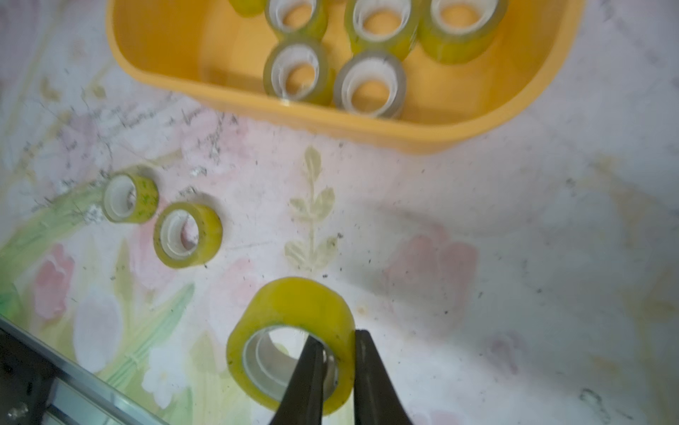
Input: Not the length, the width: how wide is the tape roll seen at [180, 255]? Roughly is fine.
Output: About 5 cm.
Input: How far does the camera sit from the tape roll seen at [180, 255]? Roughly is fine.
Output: About 18 cm.
